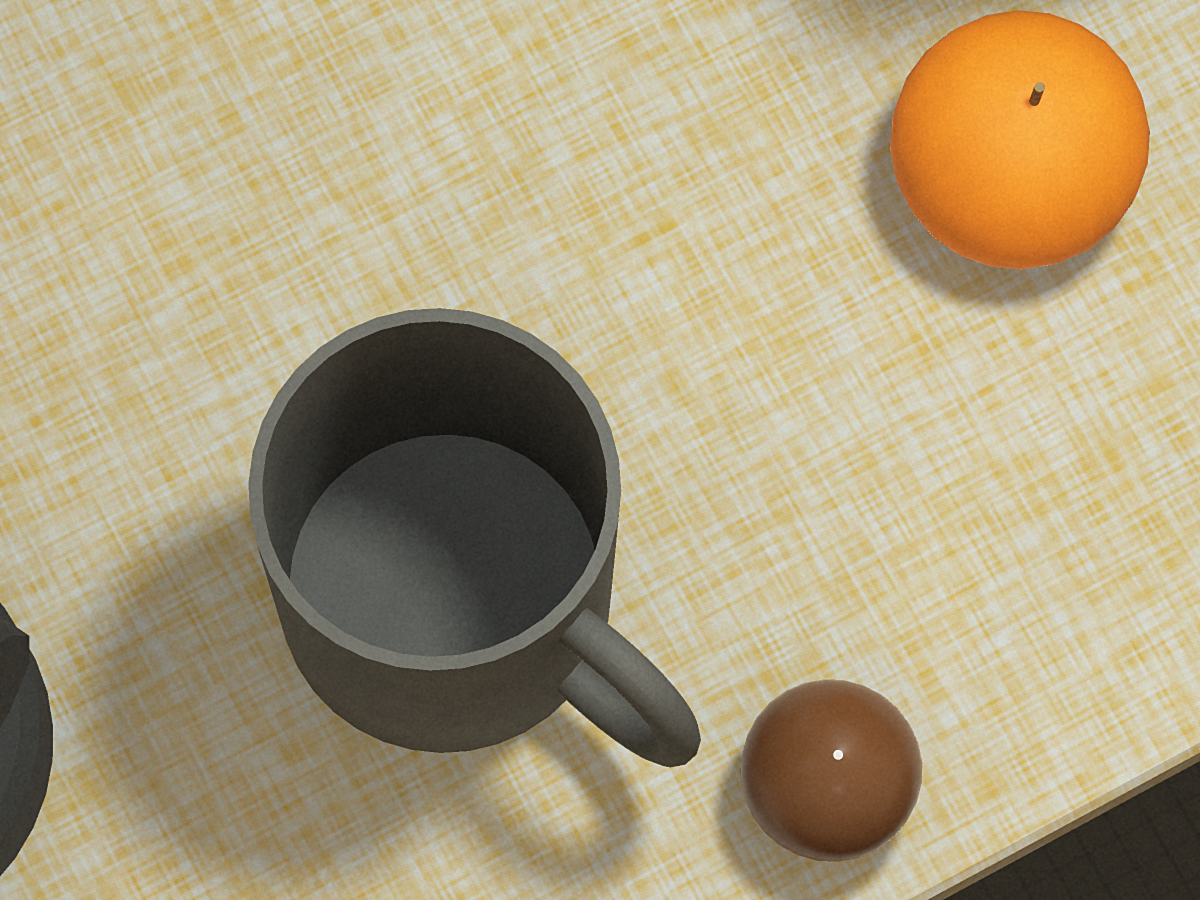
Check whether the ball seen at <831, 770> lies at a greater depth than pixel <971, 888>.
Nope.

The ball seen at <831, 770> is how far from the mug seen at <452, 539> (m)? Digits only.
0.115

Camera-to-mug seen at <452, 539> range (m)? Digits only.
0.956

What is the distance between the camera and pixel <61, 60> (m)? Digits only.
0.989

